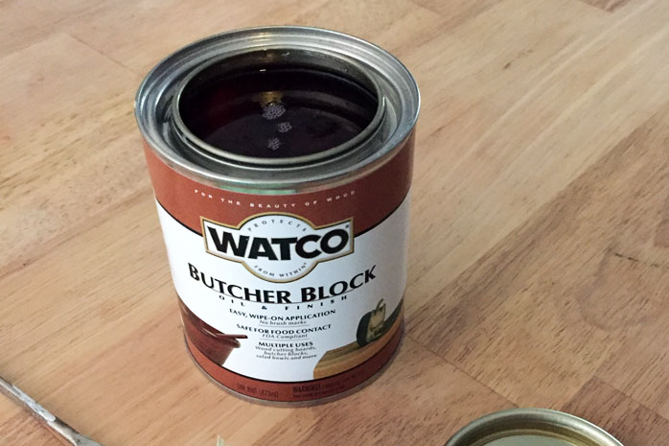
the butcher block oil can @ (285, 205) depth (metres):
0.373
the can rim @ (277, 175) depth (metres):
0.373
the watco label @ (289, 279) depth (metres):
0.395
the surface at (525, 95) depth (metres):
0.578
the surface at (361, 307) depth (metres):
0.417
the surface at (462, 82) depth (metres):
0.583
